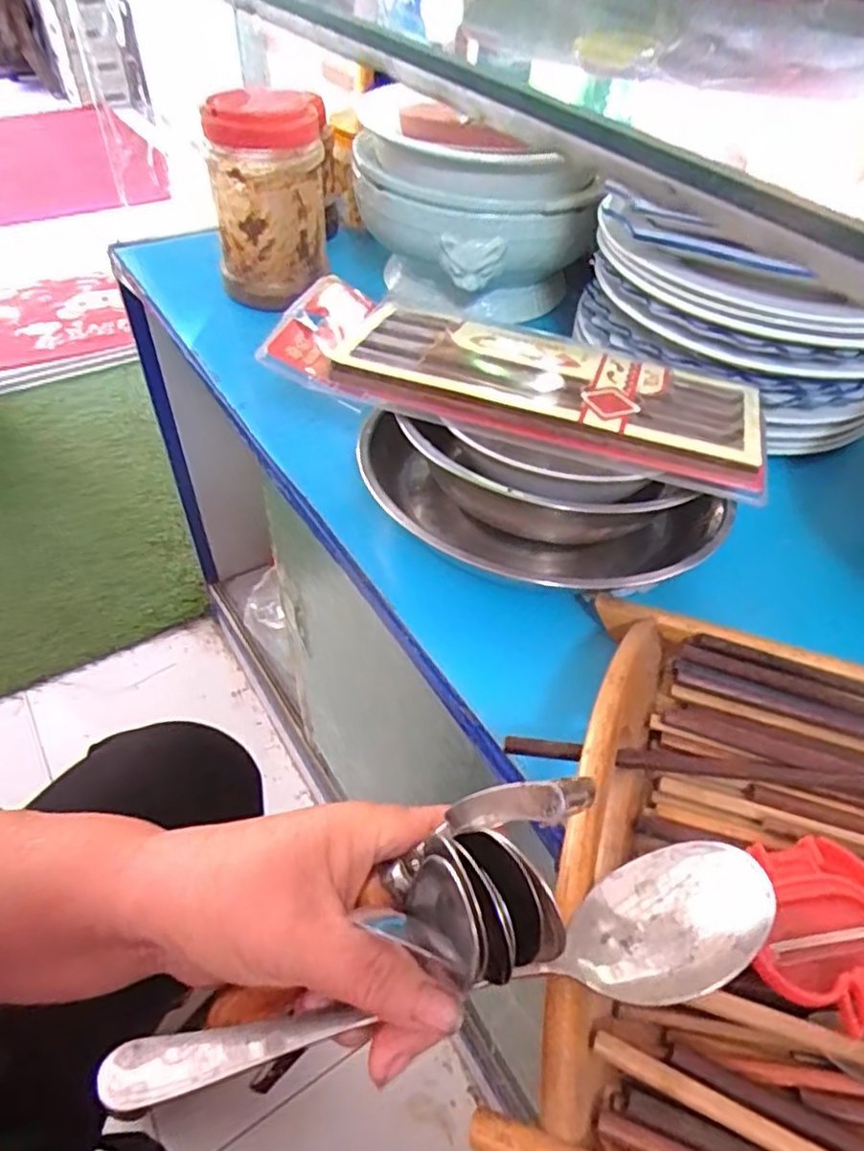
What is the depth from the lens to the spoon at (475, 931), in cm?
21.6
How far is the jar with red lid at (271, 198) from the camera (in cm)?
58.2
